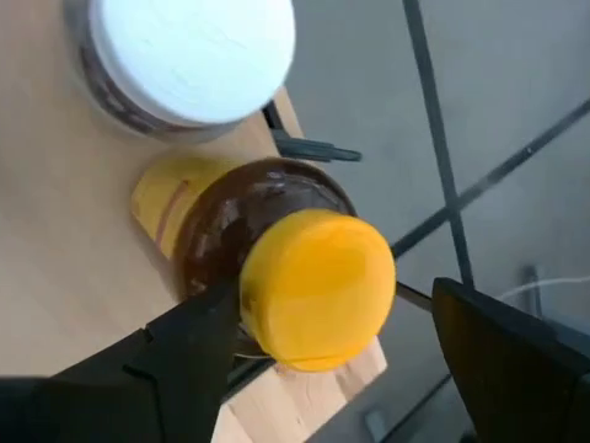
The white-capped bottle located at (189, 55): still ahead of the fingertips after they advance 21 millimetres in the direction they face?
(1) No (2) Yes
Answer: 1
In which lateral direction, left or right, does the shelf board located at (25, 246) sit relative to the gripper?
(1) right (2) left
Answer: 2
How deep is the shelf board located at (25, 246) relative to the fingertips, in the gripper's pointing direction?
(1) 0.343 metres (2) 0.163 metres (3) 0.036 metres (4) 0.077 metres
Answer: 4
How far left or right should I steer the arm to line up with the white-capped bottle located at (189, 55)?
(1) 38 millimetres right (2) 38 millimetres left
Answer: 2
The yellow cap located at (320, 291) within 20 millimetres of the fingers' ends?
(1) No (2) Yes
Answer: 2
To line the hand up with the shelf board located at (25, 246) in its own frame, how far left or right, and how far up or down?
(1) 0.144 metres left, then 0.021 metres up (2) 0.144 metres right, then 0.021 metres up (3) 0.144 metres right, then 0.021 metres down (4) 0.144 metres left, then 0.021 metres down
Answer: 4
